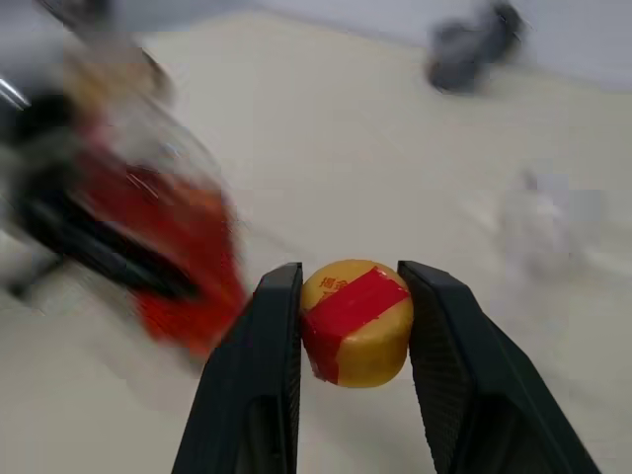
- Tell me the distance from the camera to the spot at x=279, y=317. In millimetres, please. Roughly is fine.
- 71 mm
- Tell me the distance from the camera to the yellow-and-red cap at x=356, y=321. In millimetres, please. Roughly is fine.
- 79 mm
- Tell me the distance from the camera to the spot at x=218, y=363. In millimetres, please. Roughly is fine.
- 65 mm
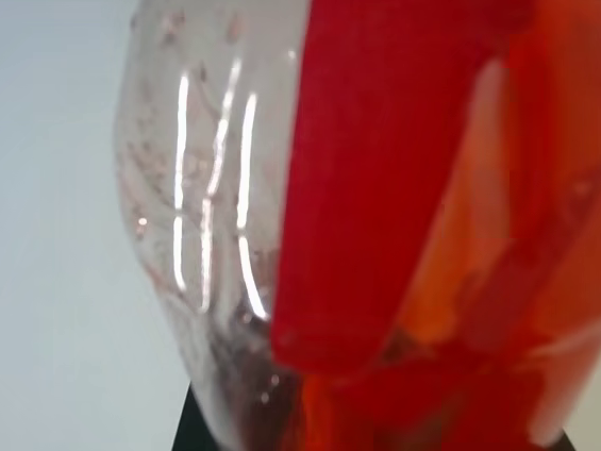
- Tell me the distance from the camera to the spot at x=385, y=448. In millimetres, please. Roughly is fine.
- 69 mm
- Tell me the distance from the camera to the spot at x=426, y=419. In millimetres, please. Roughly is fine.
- 75 mm
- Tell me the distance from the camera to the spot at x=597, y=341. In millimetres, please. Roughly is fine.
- 227 mm
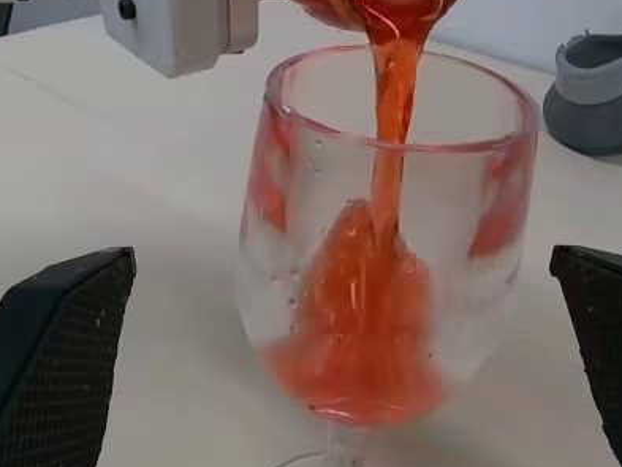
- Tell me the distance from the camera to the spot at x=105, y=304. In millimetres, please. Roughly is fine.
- 88 mm
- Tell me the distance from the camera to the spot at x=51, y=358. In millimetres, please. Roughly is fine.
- 68 mm
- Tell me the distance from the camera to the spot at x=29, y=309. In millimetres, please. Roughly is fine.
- 71 mm
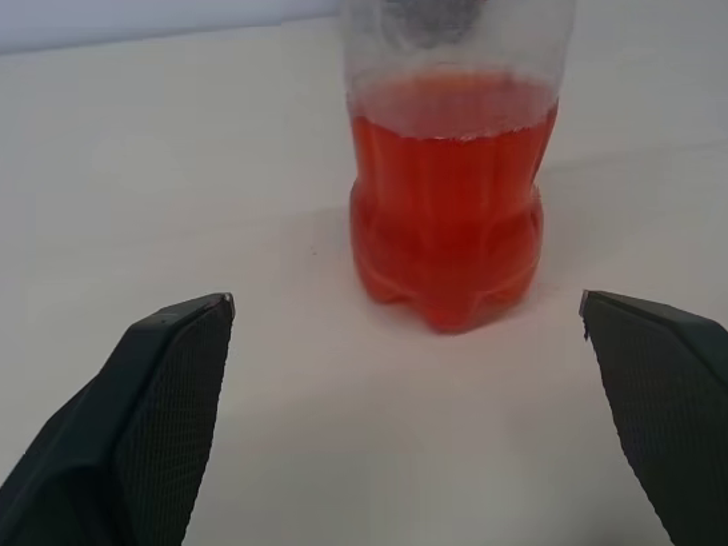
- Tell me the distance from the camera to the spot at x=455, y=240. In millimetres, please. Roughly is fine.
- 157 mm
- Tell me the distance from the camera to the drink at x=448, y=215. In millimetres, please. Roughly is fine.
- 152 mm
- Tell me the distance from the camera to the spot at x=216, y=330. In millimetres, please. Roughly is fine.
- 94 mm
